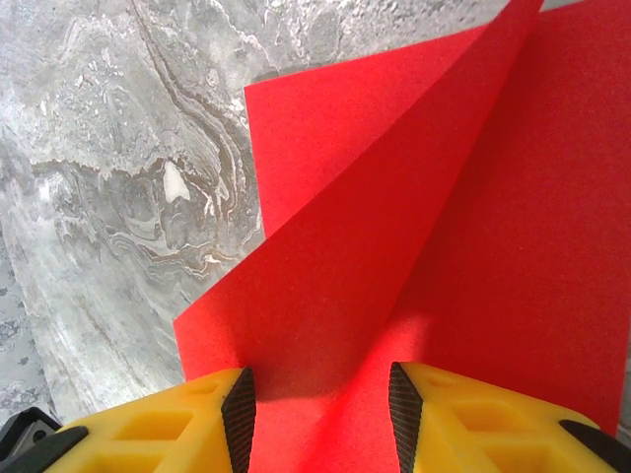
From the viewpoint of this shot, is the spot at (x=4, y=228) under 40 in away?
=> Yep
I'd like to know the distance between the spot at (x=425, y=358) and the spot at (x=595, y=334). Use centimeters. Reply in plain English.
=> The Euclidean distance from the spot at (x=425, y=358) to the spot at (x=595, y=334) measures 4 cm.
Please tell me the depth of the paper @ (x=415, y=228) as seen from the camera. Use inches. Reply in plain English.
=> Seen from the camera, the paper @ (x=415, y=228) lies at a depth of 3 in.
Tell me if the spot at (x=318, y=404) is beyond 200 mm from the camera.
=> Nope
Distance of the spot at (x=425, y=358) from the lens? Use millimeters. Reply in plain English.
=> The distance between the lens and the spot at (x=425, y=358) is 92 mm.
